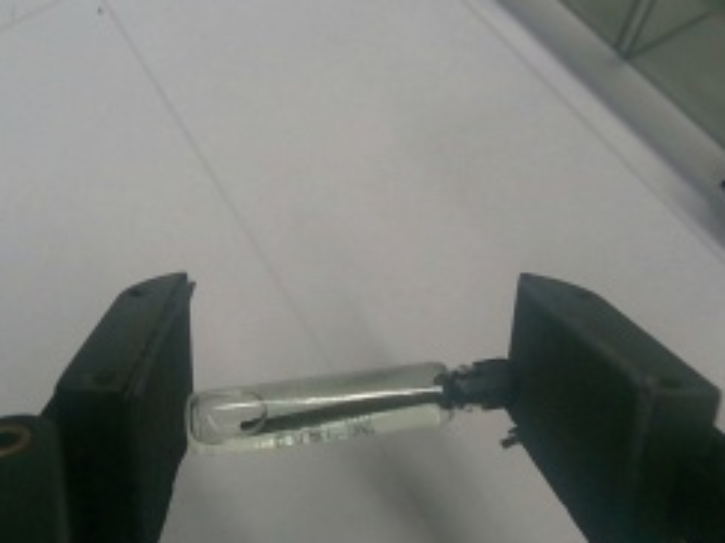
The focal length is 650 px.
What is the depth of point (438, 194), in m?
0.17
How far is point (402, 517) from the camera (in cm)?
13.8
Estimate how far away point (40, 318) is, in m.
0.17
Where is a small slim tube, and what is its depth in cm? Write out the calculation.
Pixel: (340, 407)
Edges: (187, 426), (444, 393)
Span in pixels = sqrt((444 - 187)^2 + (426 - 393)^2) = 259 px
Real span ≈ 3.3 cm
Depth = focal length * real span / span in pixels = 650 * 3.3 / 259 = 8.3 cm
